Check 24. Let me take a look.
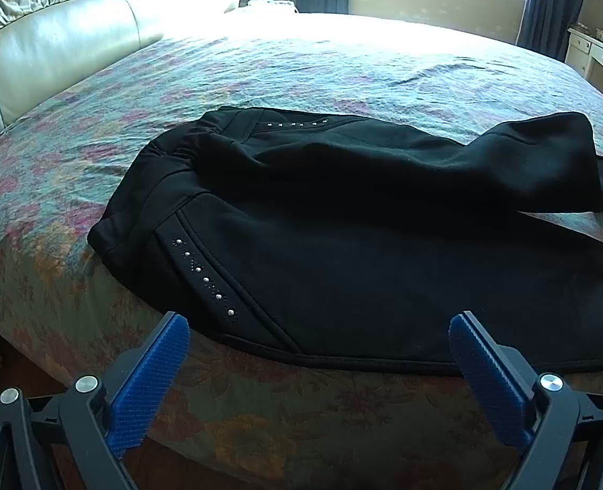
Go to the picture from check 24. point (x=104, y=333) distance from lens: 0.261 meters
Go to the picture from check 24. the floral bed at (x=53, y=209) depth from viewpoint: 0.333 meters
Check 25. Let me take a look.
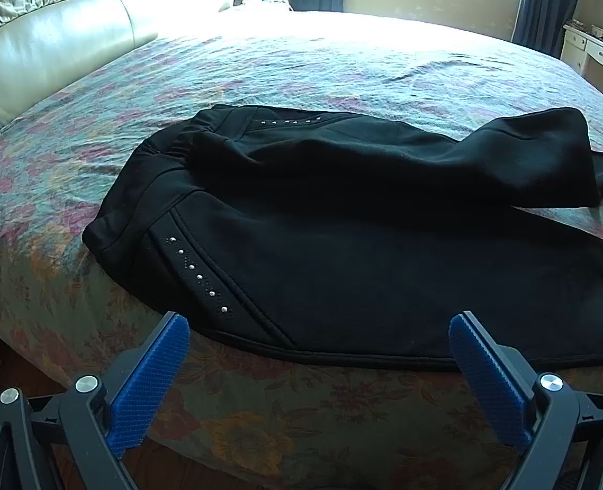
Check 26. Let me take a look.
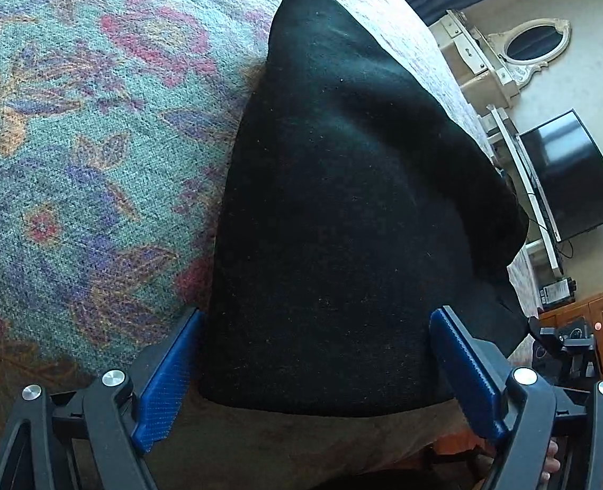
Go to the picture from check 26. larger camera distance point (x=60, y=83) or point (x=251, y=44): point (x=251, y=44)
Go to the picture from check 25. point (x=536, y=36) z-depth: 2.037 meters
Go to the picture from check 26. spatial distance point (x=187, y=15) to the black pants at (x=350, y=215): 0.160 meters
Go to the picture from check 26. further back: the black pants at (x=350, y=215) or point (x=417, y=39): point (x=417, y=39)
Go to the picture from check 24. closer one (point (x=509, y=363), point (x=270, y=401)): point (x=509, y=363)
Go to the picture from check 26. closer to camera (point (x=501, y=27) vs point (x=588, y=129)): point (x=588, y=129)
